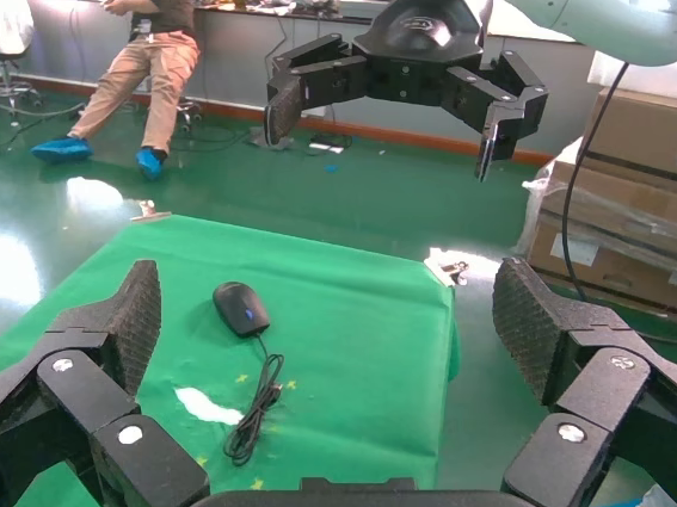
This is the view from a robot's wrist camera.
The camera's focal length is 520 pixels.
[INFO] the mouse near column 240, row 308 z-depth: 72 cm
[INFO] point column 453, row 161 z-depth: 316 cm
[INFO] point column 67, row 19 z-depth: 340 cm
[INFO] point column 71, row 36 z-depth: 346 cm
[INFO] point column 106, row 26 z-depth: 334 cm
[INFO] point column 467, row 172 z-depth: 305 cm
